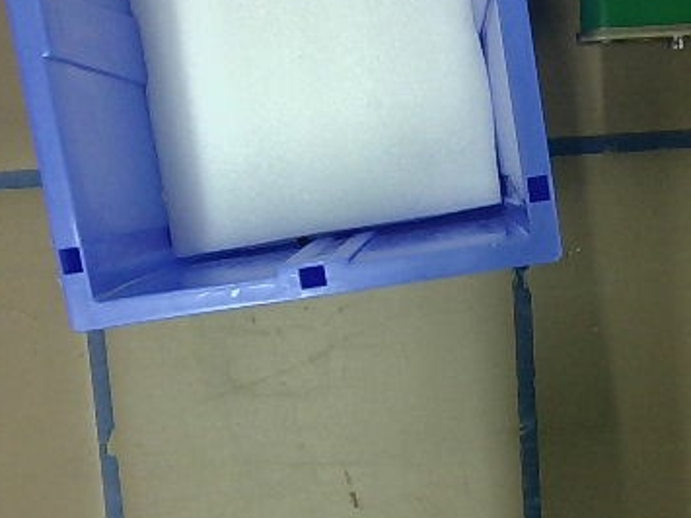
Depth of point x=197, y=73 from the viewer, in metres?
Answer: 0.461 m
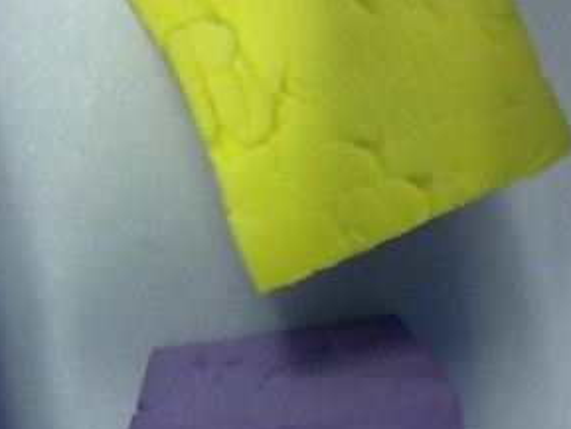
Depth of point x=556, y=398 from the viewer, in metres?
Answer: 0.216 m
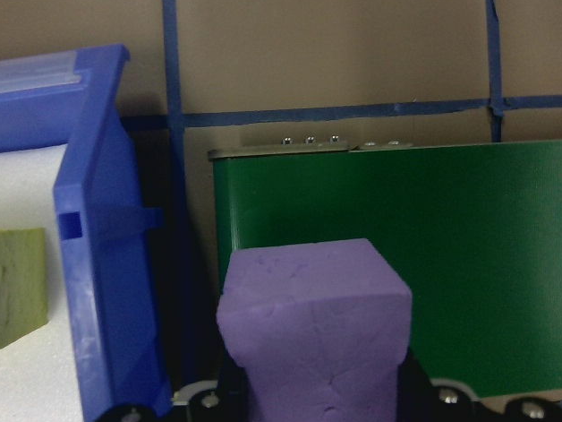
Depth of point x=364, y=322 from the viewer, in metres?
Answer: 0.134 m
